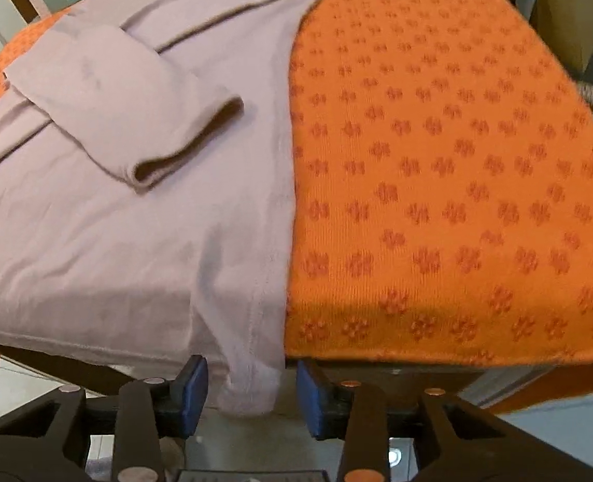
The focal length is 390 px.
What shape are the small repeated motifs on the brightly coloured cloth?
They are shaped like small flowers with rounded petals.
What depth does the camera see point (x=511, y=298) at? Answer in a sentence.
It's about 14.4 cm away.
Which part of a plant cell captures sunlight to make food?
The chloroplast
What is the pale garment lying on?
An orange patterned cloth
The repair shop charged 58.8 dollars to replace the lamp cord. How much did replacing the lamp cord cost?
Replacing the lamp cord cost 58.8 dollars.
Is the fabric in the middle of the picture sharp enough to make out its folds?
Yes, fairly clear
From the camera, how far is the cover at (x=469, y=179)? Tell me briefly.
Estimated at 17.8 cm.
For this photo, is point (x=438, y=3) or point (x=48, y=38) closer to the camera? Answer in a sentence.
It looks like point (x=438, y=3) is nearer.
